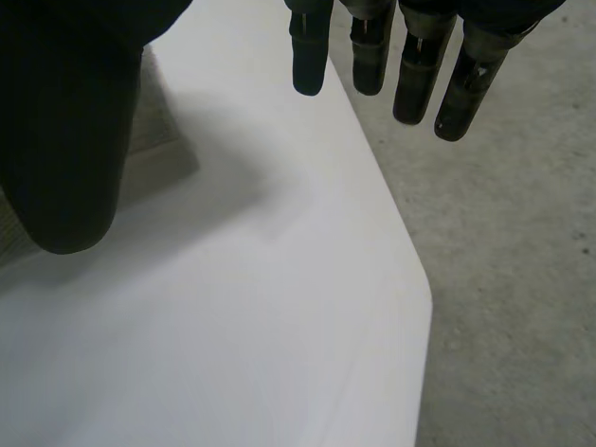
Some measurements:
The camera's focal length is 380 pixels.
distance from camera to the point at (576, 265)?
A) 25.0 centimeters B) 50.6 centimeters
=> B
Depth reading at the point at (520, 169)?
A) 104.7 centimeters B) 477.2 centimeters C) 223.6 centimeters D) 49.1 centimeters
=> D
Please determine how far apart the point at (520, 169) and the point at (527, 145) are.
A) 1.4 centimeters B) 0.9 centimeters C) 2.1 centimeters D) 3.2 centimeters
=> D
